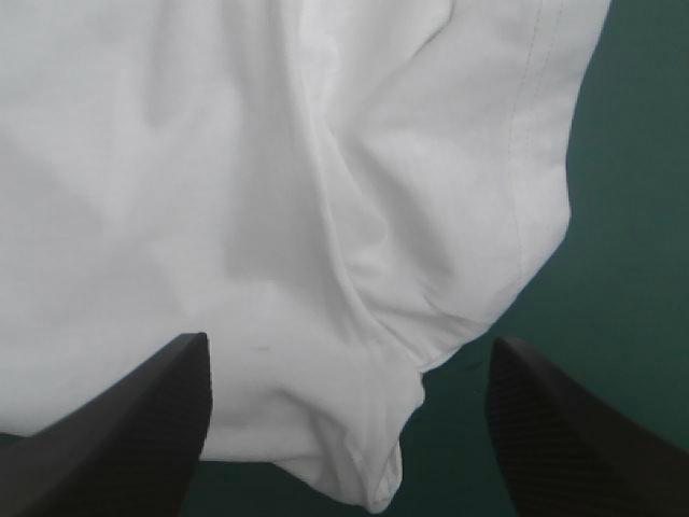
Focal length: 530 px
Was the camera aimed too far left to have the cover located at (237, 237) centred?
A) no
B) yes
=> A
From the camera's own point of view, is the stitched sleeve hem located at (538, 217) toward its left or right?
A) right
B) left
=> A
